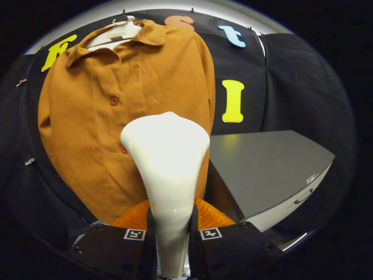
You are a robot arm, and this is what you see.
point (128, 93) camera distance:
20 cm.
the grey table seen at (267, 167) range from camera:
23 cm.
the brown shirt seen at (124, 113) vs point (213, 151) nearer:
The brown shirt seen at (124, 113).
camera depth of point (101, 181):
21 cm.
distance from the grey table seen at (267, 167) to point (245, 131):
69 cm.
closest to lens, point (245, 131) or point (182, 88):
Point (182, 88).
